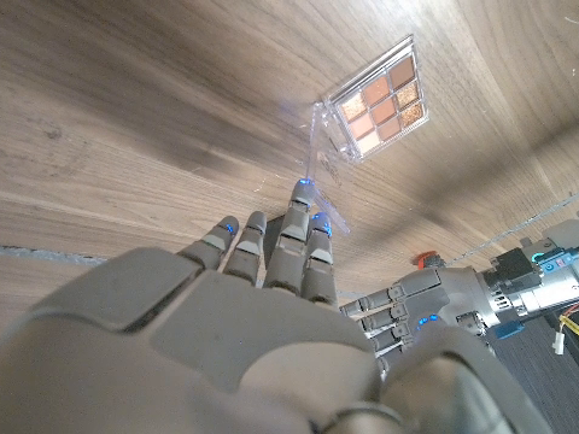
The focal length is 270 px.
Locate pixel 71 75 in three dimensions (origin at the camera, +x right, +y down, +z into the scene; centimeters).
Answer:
(-12.4, -7.5, 16.5)

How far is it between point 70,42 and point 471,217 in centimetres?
45.2

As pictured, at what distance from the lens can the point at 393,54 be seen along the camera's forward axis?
0.181m

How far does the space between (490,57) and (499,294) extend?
7.89 inches

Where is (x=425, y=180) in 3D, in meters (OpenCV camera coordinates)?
(0.152, -0.038, 0.294)

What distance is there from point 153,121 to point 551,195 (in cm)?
51.4

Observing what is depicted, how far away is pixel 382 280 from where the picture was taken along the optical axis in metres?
0.507

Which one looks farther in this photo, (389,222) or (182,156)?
(389,222)

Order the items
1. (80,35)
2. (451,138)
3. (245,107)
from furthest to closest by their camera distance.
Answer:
(451,138)
(245,107)
(80,35)

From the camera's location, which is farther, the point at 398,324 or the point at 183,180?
the point at 398,324

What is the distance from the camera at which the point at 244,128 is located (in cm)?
20.8

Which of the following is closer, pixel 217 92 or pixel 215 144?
pixel 217 92

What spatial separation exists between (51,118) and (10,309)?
0.969 ft

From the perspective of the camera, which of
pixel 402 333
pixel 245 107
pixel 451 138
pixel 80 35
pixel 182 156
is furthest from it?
pixel 402 333

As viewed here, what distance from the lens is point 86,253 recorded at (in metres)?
0.288

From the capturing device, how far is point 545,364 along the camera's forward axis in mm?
1370

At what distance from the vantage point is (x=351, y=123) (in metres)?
0.207

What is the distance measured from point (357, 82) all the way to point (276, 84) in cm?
5.6

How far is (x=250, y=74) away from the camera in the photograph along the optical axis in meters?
0.179

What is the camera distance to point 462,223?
390 mm

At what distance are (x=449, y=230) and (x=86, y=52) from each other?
0.444 meters

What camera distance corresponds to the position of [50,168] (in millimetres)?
208

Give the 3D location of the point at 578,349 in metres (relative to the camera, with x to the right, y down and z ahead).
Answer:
(1.473, 0.622, 1.269)
